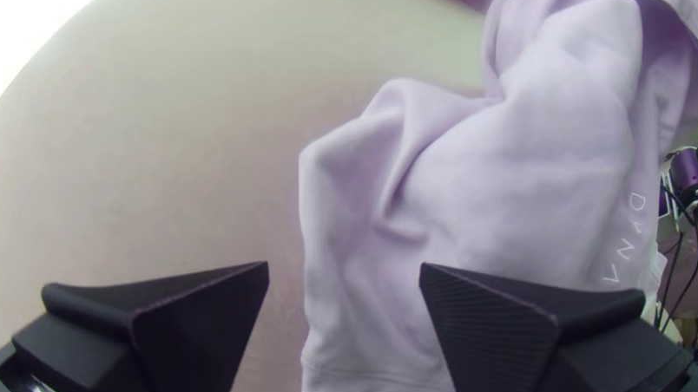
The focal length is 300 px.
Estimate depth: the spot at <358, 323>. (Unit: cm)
11.5 centimetres.
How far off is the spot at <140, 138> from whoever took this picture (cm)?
13.4 centimetres.
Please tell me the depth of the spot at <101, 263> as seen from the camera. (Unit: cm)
10.8 centimetres.
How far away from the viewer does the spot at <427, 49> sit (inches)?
8.6 inches.
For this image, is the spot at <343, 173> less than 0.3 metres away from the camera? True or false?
True.
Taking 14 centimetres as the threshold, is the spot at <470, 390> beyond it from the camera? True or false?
False.
